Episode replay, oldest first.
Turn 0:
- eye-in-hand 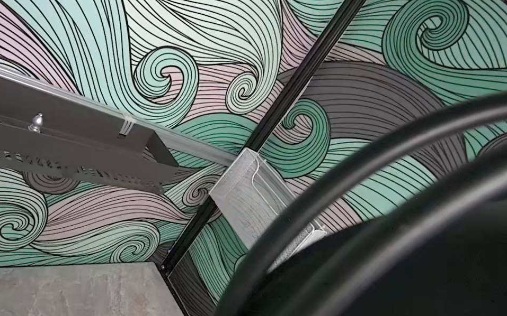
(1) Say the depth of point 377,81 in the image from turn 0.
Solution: 85.6cm
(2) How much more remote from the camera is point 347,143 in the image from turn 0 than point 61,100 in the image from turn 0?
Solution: 30.8cm
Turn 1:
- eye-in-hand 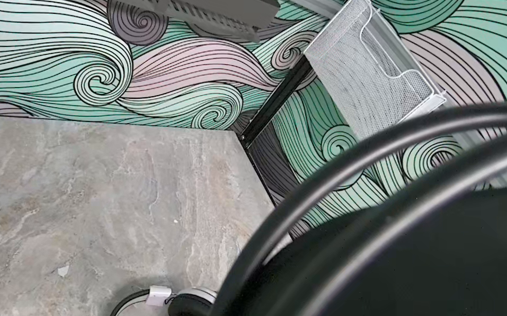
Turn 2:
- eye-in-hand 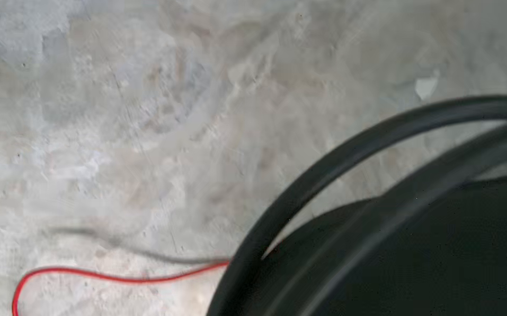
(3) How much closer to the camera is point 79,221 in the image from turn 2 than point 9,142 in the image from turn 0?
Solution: 18.1cm
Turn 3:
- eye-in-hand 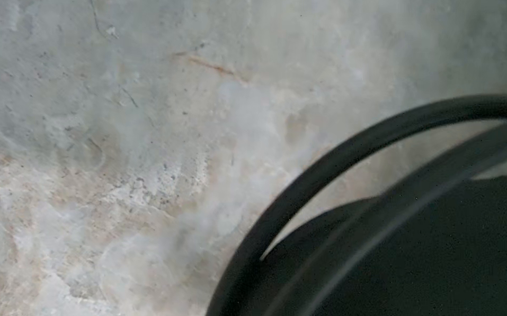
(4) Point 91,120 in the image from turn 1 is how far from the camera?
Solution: 76.0cm
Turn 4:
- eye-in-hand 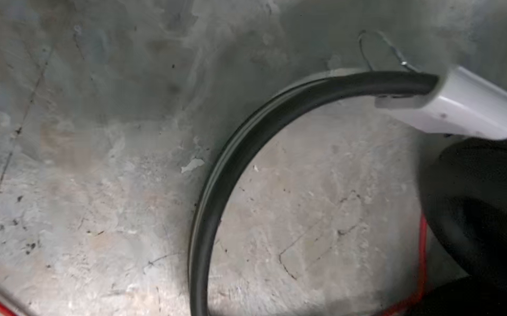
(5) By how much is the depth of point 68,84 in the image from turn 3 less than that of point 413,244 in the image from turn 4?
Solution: 9.1cm
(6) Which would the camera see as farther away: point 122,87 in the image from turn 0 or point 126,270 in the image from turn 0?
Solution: Point 126,270 in the image from turn 0
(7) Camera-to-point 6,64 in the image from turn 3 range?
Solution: 12.6cm
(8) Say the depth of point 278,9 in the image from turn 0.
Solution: 79.9cm
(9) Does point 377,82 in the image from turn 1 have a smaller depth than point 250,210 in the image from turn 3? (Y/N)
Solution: N
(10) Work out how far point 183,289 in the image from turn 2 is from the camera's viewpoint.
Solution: 24.7cm
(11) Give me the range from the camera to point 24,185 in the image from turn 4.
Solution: 13.8cm
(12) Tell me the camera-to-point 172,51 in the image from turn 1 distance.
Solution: 76.3cm
